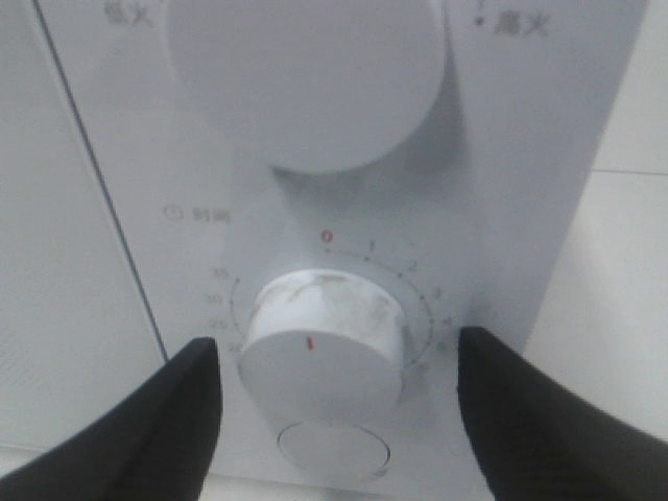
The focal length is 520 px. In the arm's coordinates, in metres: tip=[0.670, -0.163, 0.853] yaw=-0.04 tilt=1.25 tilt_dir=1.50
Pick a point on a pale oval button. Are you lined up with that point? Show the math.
Pale oval button: at (334, 449)
Going straight down, the gripper lands at: (335, 367)
Offset right in the picture ≈ 0.006 m
Offset up in the picture ≈ 0.009 m, after correcting for the viewing angle (in raw pixels, the point is below the landing spot)
Picture right, in the arm's axes = (cos(yaw), sin(yaw)) = (cos(-0.04), sin(-0.04)) = (0.999, -0.040)
Picture up, in the arm's axes = (-sin(yaw), cos(yaw)) = (0.040, 0.999)
Move = offset right × picture right + offset up × picture up = 0.006 × (0.999, -0.040) + 0.009 × (0.040, 0.999) = (0.006, 0.009) m
Target = tip + move = (0.670, -0.163) + (0.006, 0.009) = (0.676, -0.154) m
Length of the move = √(0.006² + 0.009²) = 0.011 m
Lined up (within 0.02 m)? 0.011 < 0.02, so yes
